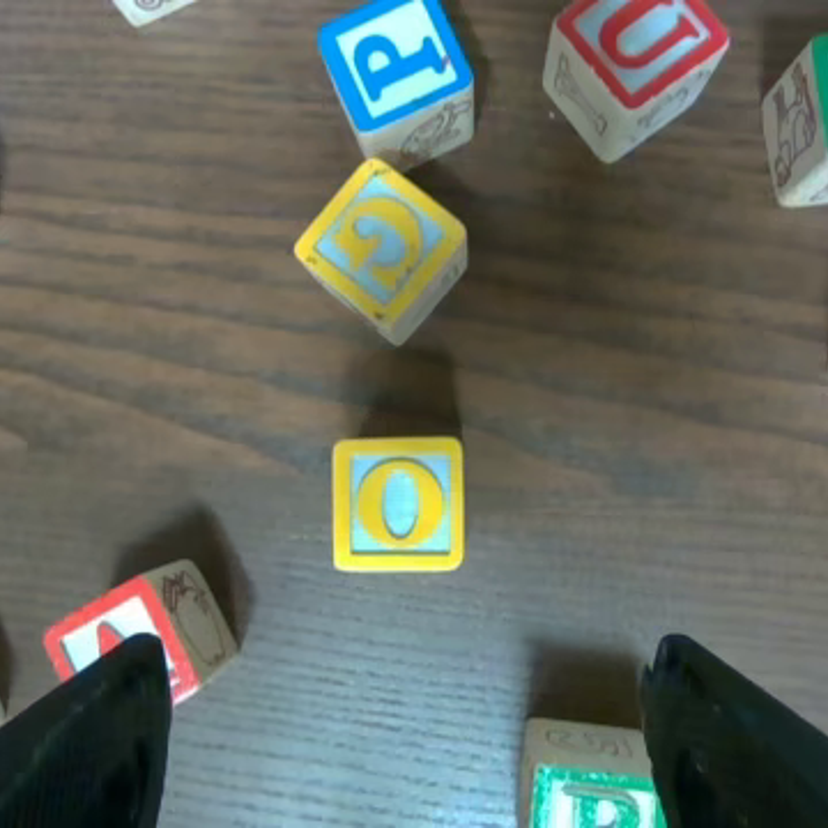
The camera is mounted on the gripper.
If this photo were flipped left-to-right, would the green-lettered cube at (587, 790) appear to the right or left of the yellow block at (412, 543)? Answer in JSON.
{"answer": "left"}
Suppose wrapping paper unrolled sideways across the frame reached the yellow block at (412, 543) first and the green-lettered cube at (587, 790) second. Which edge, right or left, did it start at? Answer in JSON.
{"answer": "left"}
